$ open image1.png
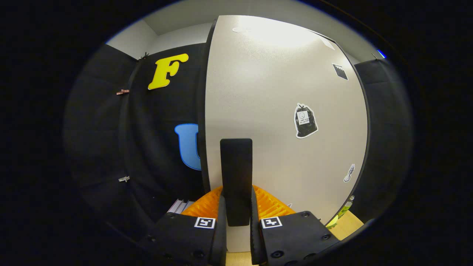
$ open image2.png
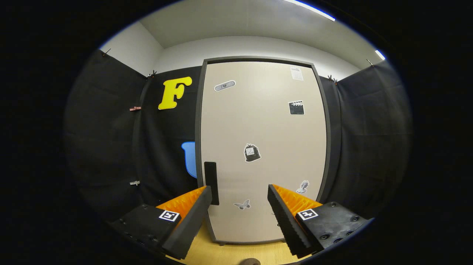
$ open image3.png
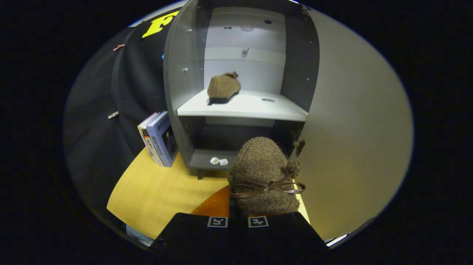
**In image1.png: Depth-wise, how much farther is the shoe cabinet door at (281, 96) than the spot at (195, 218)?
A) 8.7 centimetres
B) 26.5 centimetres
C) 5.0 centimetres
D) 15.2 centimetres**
A

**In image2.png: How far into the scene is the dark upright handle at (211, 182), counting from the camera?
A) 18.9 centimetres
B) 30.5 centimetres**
B

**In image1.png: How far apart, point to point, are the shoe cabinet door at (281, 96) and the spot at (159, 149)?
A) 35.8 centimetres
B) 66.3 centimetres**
B

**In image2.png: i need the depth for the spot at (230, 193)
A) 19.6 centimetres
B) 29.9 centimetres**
B

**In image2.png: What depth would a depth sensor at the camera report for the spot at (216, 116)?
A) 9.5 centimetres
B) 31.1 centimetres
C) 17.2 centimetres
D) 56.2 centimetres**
B

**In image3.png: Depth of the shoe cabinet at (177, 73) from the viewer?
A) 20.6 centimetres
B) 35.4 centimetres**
A

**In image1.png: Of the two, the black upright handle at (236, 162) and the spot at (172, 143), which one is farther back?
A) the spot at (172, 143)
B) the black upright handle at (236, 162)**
A

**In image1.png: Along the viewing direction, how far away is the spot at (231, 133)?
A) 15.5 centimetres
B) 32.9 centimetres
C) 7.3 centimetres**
A

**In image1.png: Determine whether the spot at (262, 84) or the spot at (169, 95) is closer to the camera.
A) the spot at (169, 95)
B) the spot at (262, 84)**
B

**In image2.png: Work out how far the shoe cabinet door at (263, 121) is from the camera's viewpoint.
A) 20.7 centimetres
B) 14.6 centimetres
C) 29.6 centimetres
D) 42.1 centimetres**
C

